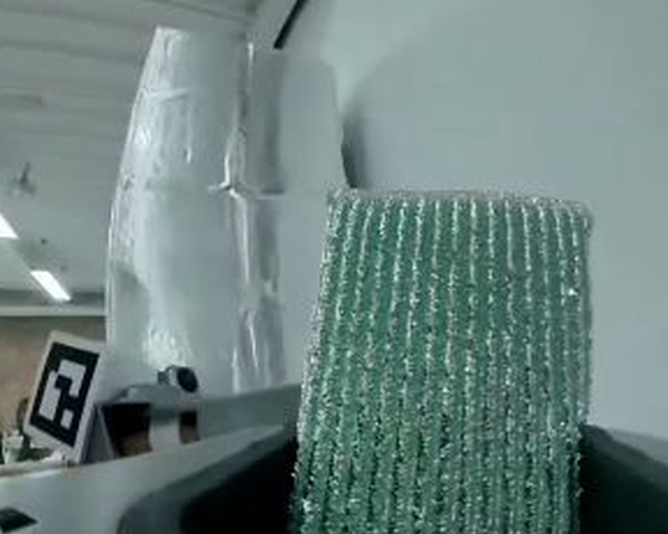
Question: How far is the point at 432,402 from where the picture was taken? Tell me briefly.
Answer: About 83 millimetres.

Question: What distance separates the point at 293,49 from the camera? Answer in a sentence.
Answer: It's about 1209 millimetres away.

Question: Which is at a greater distance from the camera, the point at 527,47 or the point at 193,135? Answer in a sentence.
Answer: The point at 193,135, it's more distant.

Question: the depth at the point at 124,402? Tell me briefly.
Answer: Estimated at 177 millimetres.

Question: Let me know the depth of the point at 553,61. Tell me briefly.
Answer: Somewhere near 328 millimetres.

Question: Please report the distance between the lens and the point at 332,435. Answer in a sentence.
Answer: It's roughly 84 millimetres from the lens.

